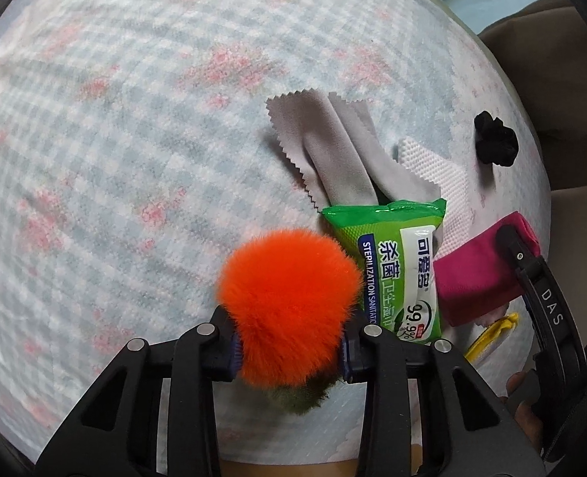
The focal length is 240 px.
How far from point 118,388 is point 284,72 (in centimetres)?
18.1

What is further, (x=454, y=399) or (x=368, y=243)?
(x=368, y=243)

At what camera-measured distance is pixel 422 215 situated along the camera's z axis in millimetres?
119

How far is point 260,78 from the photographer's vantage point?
12.4 centimetres

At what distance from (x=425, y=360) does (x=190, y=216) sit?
0.410ft

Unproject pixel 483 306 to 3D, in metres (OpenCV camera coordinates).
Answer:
(0.145, 0.055, 0.135)

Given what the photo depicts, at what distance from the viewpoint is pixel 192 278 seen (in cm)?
12.0

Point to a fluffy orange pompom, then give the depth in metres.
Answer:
(290, 301), 0.077 metres

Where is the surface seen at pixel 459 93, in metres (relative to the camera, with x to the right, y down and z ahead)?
(0.195, -0.165, 0.189)

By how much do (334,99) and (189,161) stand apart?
3.69 inches

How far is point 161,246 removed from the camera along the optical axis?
0.114m

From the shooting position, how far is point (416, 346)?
0.072 m

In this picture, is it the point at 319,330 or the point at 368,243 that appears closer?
the point at 319,330

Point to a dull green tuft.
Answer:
(301, 398)

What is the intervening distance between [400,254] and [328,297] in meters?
0.055

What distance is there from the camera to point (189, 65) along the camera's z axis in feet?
0.356

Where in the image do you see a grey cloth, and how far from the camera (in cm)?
[328,150], 13.2 cm

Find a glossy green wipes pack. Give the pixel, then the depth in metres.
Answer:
(398, 267), 0.114 metres

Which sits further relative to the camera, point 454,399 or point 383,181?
point 383,181

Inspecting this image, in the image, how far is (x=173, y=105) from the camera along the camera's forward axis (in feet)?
0.358

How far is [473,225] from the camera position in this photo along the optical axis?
0.195 metres
